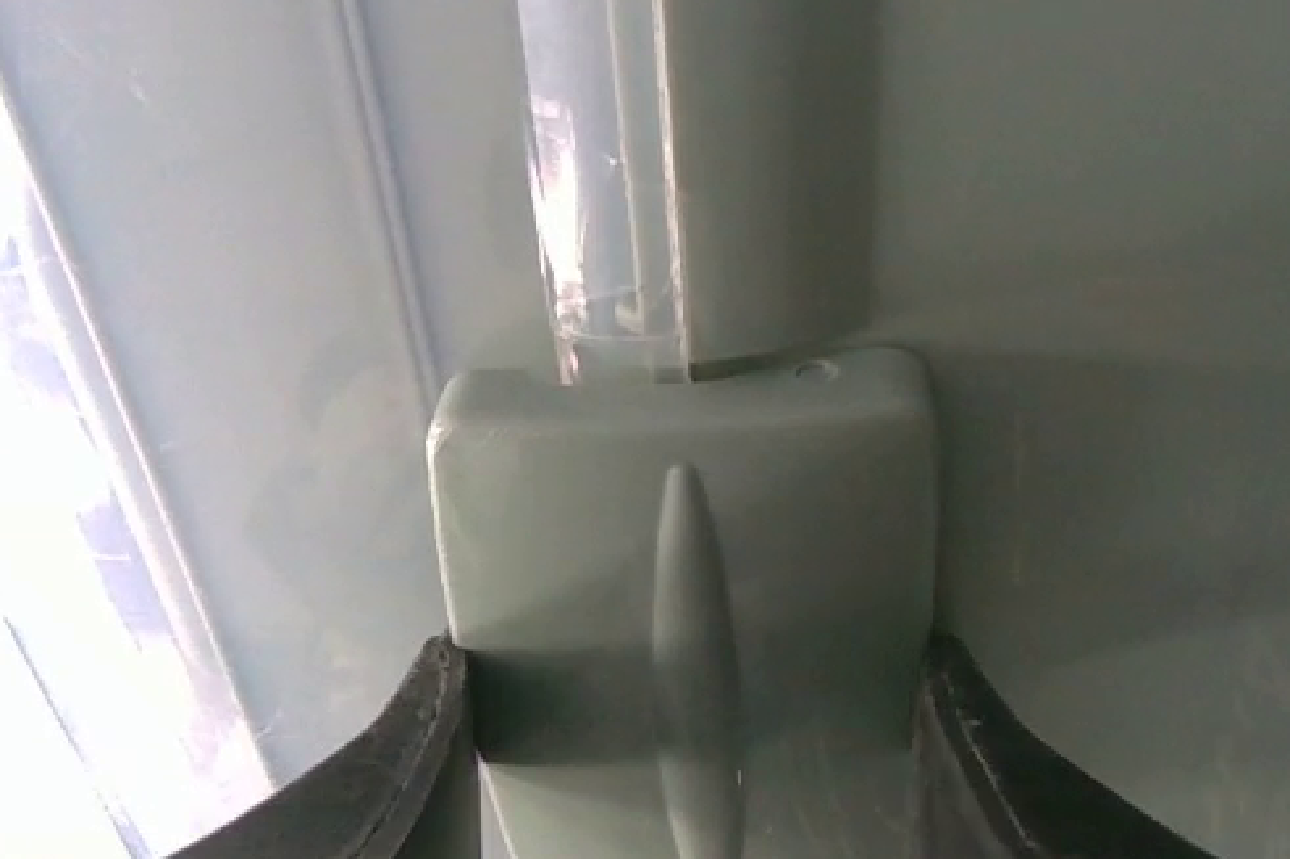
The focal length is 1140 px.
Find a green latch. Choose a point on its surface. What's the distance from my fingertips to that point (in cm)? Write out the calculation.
Where the fingertips would meet: at (666, 643), depth ≈ 14.9 cm
Green latch: at (689, 550), depth ≈ 11.8 cm
Forward = object depth − fingertip depth = 11.8 − 14.9 = -3.1 cm
Right of the fingertips ≈ 0.4 cm
Down from the fingertips ≈ -1.3 cm
Straight-line distance = √(forward² + right² + down²) = √((-3.1)² + 0.4² + (-1.3)²) = 3.4 cm
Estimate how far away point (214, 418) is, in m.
0.136
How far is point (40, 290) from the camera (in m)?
0.131
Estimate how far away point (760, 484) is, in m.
0.116
